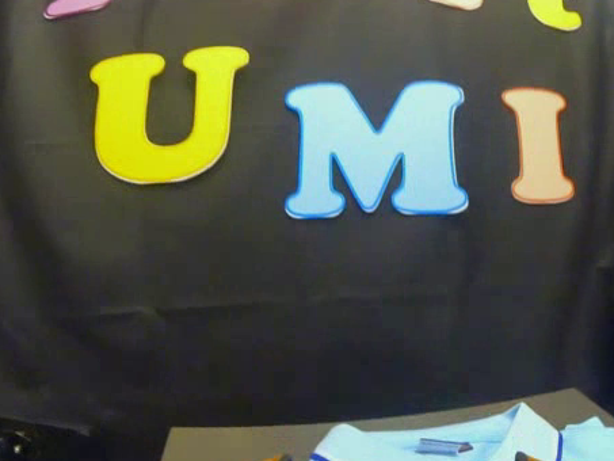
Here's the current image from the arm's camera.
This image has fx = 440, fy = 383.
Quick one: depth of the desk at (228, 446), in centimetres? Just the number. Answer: 28.0
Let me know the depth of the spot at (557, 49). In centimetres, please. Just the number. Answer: 88.5
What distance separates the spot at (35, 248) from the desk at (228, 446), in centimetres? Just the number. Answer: 70.9
